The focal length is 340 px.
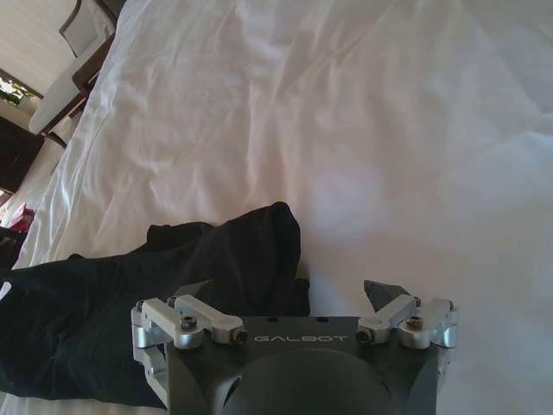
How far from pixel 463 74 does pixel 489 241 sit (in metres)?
0.122

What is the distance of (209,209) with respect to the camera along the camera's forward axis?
0.375m

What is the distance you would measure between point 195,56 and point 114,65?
0.538 meters

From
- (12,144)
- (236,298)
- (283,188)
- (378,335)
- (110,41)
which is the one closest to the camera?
(378,335)

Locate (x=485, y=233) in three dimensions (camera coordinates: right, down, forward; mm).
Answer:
(121, 13, 190)

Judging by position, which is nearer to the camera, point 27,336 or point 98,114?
point 27,336

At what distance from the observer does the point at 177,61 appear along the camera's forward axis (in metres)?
0.646

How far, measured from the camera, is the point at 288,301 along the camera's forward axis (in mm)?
236

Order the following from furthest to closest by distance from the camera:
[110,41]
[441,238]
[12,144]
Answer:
1. [12,144]
2. [110,41]
3. [441,238]

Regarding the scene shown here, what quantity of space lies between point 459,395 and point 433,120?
17.3cm

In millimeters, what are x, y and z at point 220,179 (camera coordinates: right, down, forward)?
(-59, -35, 389)

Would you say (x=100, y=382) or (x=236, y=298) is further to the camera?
(x=100, y=382)

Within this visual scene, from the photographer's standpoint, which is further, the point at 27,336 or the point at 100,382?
the point at 27,336

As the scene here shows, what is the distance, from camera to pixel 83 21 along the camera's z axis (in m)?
3.168

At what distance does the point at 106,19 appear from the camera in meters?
2.636

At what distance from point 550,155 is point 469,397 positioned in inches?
5.36

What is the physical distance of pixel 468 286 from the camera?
0.185 m

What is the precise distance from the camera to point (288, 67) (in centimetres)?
40.6

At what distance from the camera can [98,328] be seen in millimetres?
365

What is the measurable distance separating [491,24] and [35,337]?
0.569 m

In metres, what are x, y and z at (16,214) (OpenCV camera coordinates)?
(-2.475, 0.046, 3.252)

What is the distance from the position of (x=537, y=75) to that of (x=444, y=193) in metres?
0.088

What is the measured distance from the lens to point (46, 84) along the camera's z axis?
3.854m
